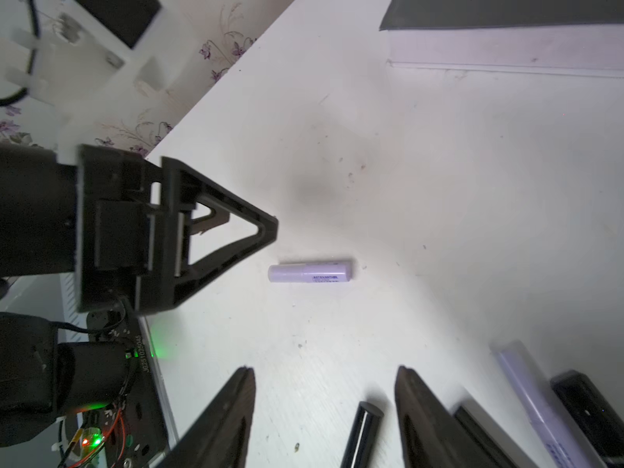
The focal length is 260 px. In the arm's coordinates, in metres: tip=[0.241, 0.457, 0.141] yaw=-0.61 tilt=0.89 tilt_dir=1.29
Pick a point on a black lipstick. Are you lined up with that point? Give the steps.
Black lipstick: at (362, 431)
Spot straight below the gripper: (383, 359)
Error right in the image ≈ -0.015 m
Error up in the image ≈ -0.045 m
Image right, in the arm's axes = (cos(yaw), sin(yaw)) = (cos(-0.61), sin(-0.61)) = (0.820, -0.573)
Image up, in the arm's axes = (-sin(yaw), cos(yaw)) = (0.573, 0.820)
Move = error right · image right + error up · image up = -0.015 · (0.820, -0.573) + (-0.045) · (0.573, 0.820) = (-0.038, -0.028) m
Goal = tip + move = (0.241, 0.457) + (-0.038, -0.028) = (0.203, 0.429) m
Length of the move = √((-0.038)² + (-0.028)²) = 0.047 m
Lined up (within 0.02 m)? 0.047 ≥ 0.02, so no
